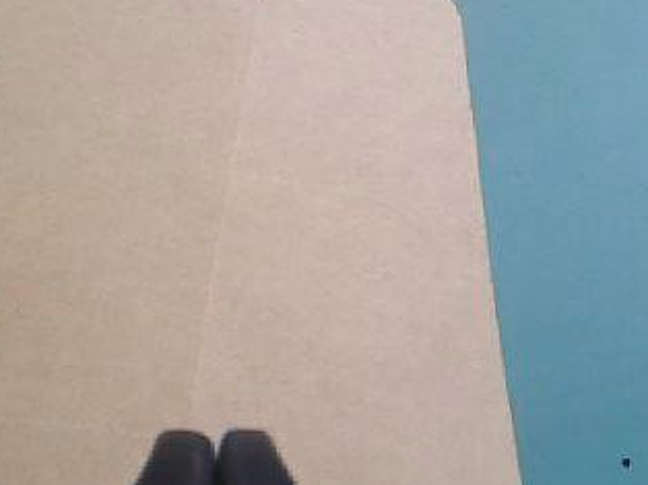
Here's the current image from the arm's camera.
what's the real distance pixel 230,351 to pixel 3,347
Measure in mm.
75 mm
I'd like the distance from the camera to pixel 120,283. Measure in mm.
353 mm
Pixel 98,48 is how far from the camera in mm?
456 mm
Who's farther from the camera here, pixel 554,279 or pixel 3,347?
pixel 554,279
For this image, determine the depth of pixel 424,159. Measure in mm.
431 mm
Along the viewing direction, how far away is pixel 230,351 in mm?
339 mm
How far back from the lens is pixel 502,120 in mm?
458 mm
